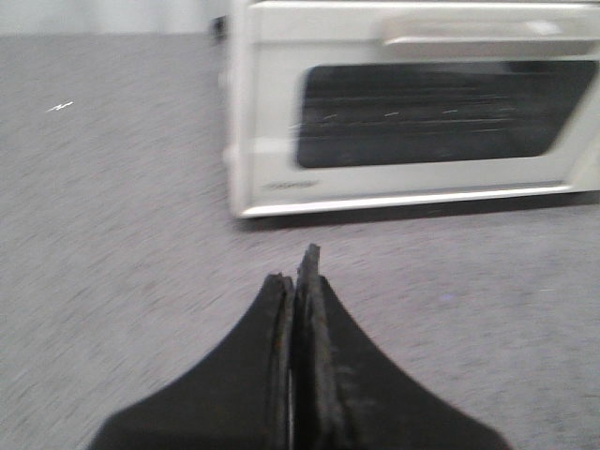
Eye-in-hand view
Q1. Say which is more distant from the camera: the spot at [194, 204] or the spot at [296, 82].
(1) the spot at [296, 82]
(2) the spot at [194, 204]
A1. 2

Q2. Say which is more distant from the camera: the spot at [215, 240] or the spot at [76, 361].
(1) the spot at [215, 240]
(2) the spot at [76, 361]
A2. 1

Q3. Say which is more distant from the camera: the spot at [577, 41] or the spot at [506, 191].
(1) the spot at [506, 191]
(2) the spot at [577, 41]
A3. 1

Q4. Work out how far the spot at [76, 361] is from the spot at [296, 82].
(1) 81 millimetres
(2) 48 millimetres
(3) 137 millimetres
(4) 232 millimetres
A4. 4

